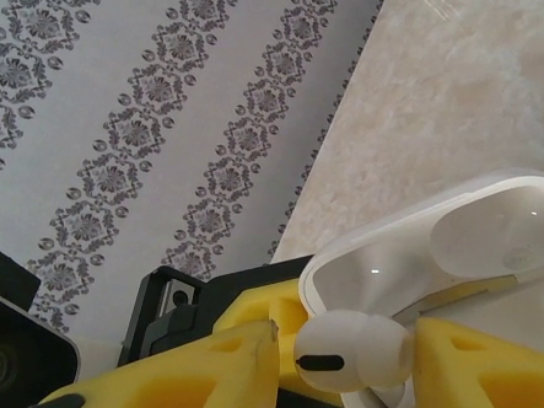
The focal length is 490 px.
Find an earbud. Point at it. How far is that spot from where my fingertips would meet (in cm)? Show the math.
Where the fingertips would meet: at (348, 343), depth ≈ 9.3 cm
Earbud: at (346, 352), depth ≈ 8.6 cm
Ahead = object depth − fingertip depth = 8.6 − 9.3 = -0.7 cm
Right of the fingertips ≈ 0.0 cm
Down from the fingertips ≈ -0.1 cm
Distance = √(ahead² + right² + down²) = √((-0.7)² + 0.0² + (-0.1)²) = 0.7 cm
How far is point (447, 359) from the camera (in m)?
0.07
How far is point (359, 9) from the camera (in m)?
0.76
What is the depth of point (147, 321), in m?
0.15
